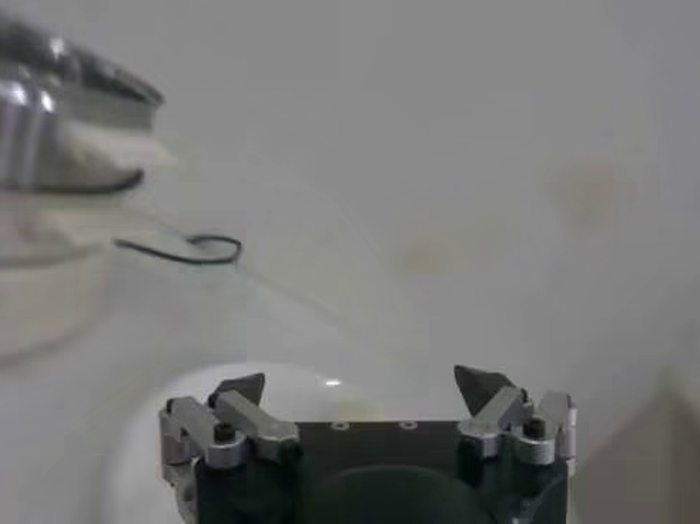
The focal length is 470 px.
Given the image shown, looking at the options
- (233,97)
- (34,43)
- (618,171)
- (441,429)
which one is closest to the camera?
(441,429)

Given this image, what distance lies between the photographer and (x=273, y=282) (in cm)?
67.3

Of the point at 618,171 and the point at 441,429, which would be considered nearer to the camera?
the point at 441,429

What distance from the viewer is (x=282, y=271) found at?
0.69m

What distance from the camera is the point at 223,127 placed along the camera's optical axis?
2.092ft

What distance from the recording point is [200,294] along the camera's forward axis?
532 millimetres

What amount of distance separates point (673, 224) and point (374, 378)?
1.367ft

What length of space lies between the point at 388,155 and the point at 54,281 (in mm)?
410

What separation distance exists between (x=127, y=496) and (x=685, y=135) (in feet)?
2.11

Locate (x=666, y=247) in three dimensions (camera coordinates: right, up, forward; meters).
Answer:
(0.374, 0.018, 0.558)

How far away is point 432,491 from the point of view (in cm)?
12.9

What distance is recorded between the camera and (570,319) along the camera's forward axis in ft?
1.97

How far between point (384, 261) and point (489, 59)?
283 mm

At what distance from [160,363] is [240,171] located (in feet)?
1.10

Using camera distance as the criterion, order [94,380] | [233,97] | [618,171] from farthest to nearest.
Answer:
[233,97] > [618,171] > [94,380]

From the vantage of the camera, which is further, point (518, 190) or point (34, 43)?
point (518, 190)

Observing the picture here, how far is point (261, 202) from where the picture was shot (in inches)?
26.30

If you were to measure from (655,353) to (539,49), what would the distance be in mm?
397

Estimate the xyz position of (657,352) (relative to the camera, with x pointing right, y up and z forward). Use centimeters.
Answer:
(38.2, -11.2, 58.3)

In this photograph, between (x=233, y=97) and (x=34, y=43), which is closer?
(x=34, y=43)

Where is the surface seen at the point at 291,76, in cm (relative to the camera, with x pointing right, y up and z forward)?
(-7.9, 24.8, 62.9)

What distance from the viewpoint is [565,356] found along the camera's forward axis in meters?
0.61

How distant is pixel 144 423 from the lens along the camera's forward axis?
1.131 feet
